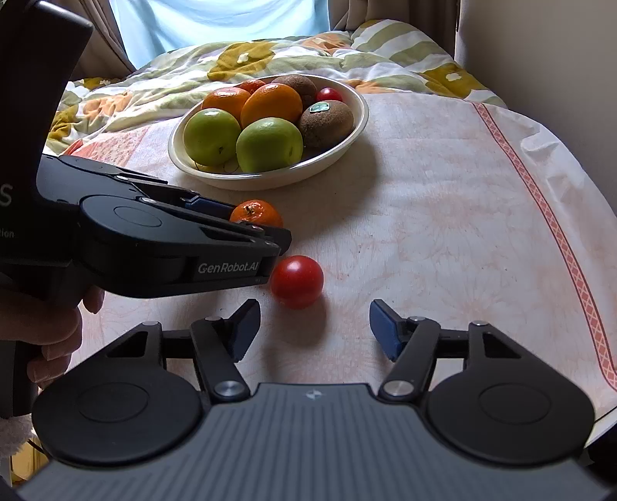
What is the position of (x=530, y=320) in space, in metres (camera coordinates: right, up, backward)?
(0.152, -0.059, -0.153)

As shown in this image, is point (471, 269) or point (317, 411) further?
point (471, 269)

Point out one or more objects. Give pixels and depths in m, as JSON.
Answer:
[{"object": "table", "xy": [443, 200], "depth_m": 0.222}, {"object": "red tomato", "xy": [297, 281], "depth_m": 0.163}]

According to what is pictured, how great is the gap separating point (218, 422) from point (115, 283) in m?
0.052

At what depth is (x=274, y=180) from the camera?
21.5 cm

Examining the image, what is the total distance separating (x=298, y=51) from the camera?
77.5 centimetres

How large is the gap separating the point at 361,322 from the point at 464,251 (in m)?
0.094

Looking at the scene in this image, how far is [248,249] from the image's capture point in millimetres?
110

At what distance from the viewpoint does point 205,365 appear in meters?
0.066

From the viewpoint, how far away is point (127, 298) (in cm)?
18.9

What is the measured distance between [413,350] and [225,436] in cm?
5.5

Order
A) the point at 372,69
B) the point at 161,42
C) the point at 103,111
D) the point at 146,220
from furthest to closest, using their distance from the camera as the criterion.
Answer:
the point at 161,42
the point at 103,111
the point at 372,69
the point at 146,220

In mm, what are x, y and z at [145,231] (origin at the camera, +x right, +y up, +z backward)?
(-50, 2, -76)

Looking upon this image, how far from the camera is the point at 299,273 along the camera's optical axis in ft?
0.537

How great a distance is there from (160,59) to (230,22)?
41.5 cm

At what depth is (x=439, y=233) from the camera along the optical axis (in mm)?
203

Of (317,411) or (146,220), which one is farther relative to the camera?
(146,220)

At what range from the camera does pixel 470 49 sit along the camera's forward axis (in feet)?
3.066
